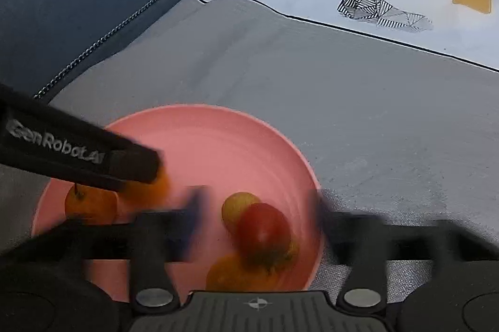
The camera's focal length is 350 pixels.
Query: With respect to the image's vertical axis, is the tomato at pixel (263, 232) displaced down or up from the pink plate at pixel (227, 151)?
A) down B) up
Result: A
Query: With fingers that open to 2 inches, is the tomato at pixel (263, 232) too wide for the gripper to close around it?
A) No B) Yes
Result: A
Query: The tomato at pixel (263, 232) stays put while the pink plate at pixel (227, 151) is moved to it. Is that move closer to the camera or farther from the camera?
A) closer B) farther
Result: A
Query: If the yellow fruit at pixel (234, 204) marks the destination, how far should the tomato at pixel (263, 232) travel left/right, up/down and forward/back as the camera sees it? (Unit: inches)
Result: left 0.7 inches, up 0.2 inches, forward 1.4 inches
